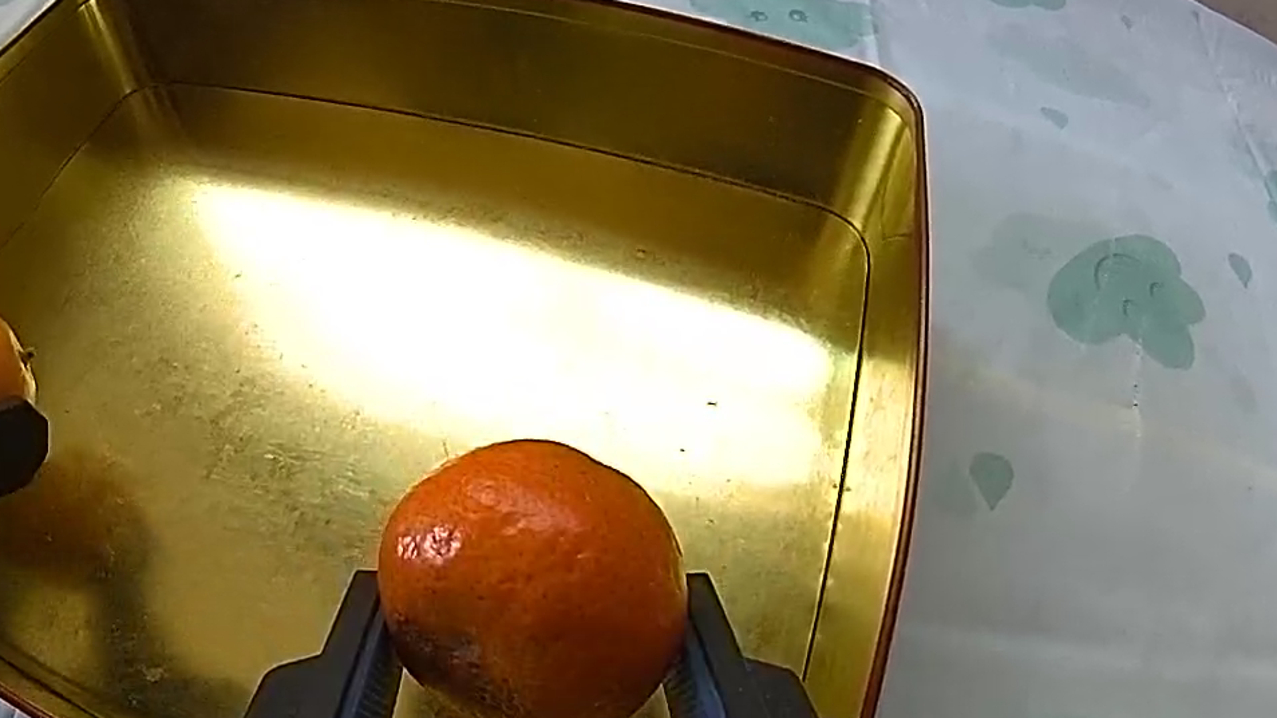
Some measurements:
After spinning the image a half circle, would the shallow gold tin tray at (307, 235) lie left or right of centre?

right

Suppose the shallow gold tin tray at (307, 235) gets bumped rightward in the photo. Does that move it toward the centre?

yes

